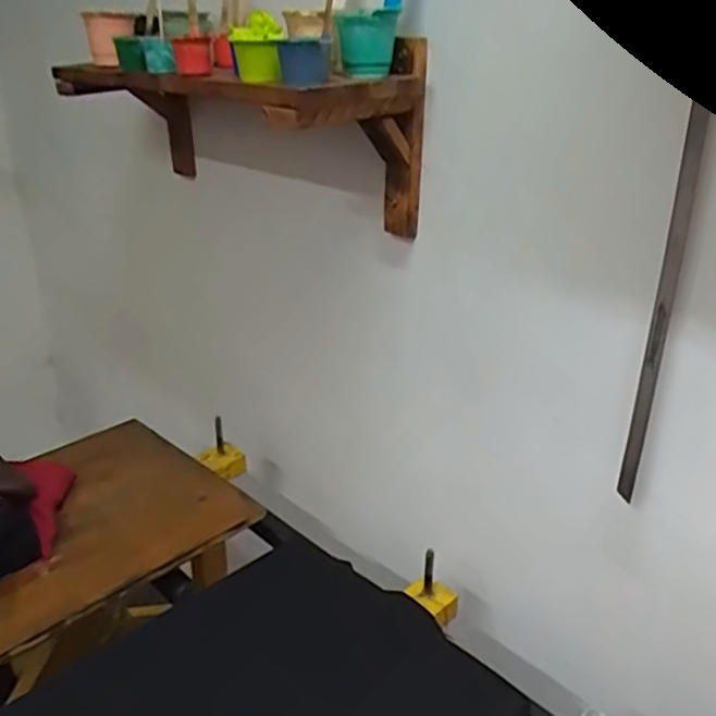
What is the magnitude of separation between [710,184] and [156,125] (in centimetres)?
107.8

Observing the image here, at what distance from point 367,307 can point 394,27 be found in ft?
1.99

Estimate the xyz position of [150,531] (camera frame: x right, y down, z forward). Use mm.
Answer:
(-312, 261, 1077)

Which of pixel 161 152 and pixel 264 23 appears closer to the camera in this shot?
pixel 264 23

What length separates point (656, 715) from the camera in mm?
993

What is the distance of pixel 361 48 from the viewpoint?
836 millimetres

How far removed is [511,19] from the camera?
3.208 feet

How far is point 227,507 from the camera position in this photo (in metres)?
1.12

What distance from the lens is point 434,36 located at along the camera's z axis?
0.90 meters

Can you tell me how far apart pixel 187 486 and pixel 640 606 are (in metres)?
0.73

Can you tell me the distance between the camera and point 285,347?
1461 millimetres

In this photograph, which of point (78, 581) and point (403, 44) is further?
point (78, 581)

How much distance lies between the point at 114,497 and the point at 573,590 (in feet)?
2.40

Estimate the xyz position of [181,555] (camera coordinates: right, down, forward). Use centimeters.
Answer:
(-25.7, 28.7, 104.0)

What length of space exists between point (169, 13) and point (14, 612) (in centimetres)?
87.7

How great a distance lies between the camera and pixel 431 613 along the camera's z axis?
0.97 m

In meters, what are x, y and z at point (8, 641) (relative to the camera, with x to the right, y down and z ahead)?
(-0.435, 0.353, 0.890)

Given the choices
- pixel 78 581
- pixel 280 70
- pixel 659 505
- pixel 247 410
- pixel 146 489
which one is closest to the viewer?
pixel 280 70

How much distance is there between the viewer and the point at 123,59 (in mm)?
1093

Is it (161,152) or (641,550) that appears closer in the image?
(641,550)

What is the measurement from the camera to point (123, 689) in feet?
2.63

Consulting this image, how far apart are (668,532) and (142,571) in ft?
2.33

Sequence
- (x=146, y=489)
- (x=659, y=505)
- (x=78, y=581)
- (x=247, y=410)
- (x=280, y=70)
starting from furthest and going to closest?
(x=247, y=410) → (x=146, y=489) → (x=78, y=581) → (x=659, y=505) → (x=280, y=70)
